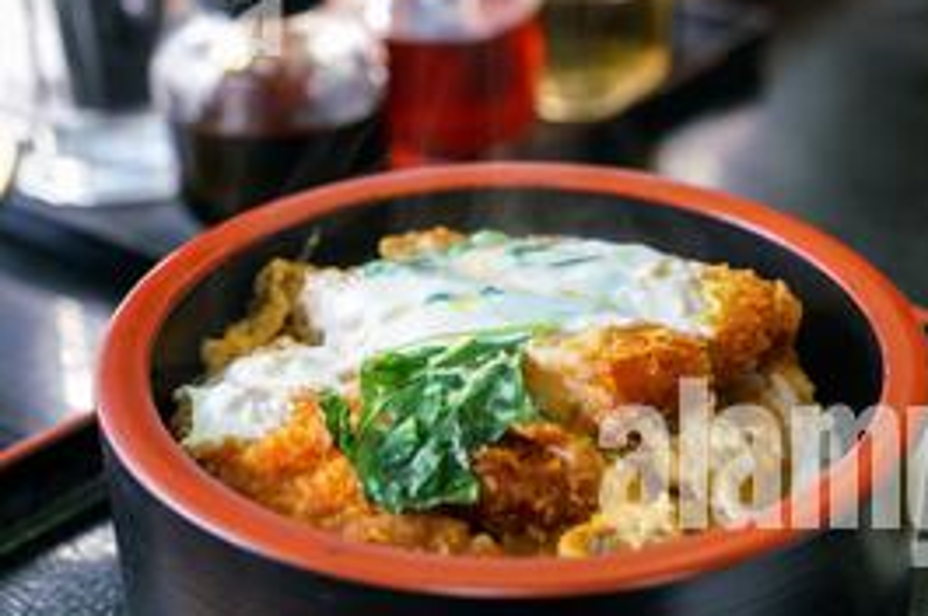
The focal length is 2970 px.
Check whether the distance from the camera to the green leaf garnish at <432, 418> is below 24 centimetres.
no

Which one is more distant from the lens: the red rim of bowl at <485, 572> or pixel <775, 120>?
Pixel <775, 120> is further.

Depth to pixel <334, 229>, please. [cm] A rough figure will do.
Somewhere near 61 centimetres.

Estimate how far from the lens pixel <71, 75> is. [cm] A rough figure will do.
About 81 centimetres.

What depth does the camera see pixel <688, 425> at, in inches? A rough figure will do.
Maybe 22 inches.

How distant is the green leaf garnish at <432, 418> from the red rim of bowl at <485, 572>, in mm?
~40 millimetres

